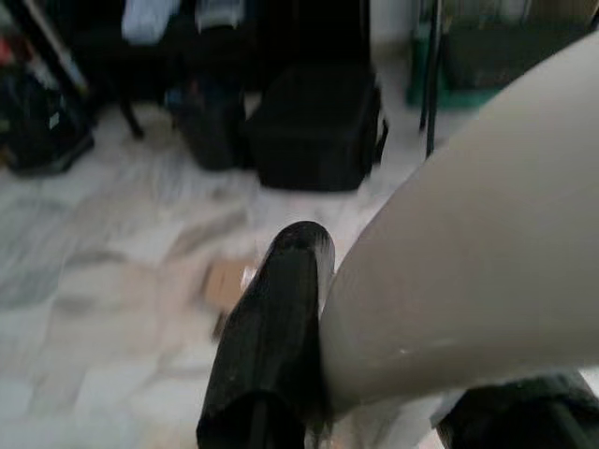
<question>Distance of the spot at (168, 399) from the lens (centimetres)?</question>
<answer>~84.2 cm</answer>
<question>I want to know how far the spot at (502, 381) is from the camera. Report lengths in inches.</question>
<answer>~2.7 in</answer>
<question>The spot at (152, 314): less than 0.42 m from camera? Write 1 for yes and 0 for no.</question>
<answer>0</answer>
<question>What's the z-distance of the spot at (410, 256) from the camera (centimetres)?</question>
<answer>~7.4 cm</answer>
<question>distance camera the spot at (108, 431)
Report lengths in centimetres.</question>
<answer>~81.9 cm</answer>
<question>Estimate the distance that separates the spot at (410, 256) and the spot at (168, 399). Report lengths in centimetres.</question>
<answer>~92.1 cm</answer>
